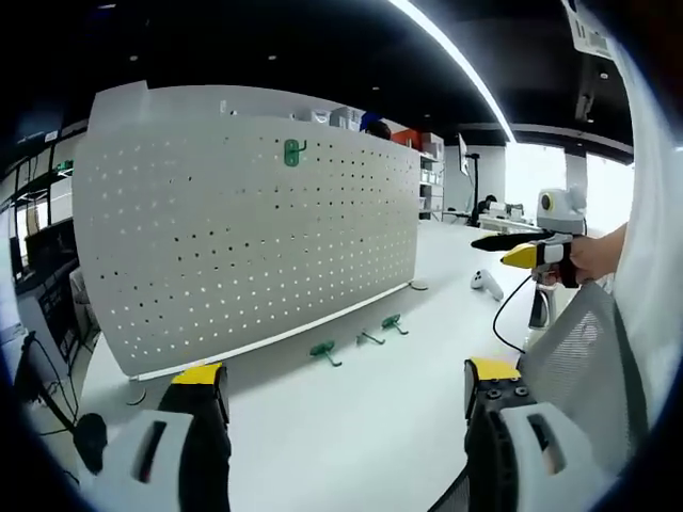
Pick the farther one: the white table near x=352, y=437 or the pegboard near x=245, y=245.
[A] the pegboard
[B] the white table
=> [A]
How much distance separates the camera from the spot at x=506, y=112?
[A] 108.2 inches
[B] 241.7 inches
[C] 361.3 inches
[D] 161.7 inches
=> [A]
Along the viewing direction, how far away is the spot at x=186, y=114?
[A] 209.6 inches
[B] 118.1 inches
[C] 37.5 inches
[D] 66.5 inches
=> [D]
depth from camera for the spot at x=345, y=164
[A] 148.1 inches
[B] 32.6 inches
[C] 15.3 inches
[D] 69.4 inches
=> [C]
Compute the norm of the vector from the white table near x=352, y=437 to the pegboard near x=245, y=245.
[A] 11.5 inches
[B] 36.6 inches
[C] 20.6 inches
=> [A]
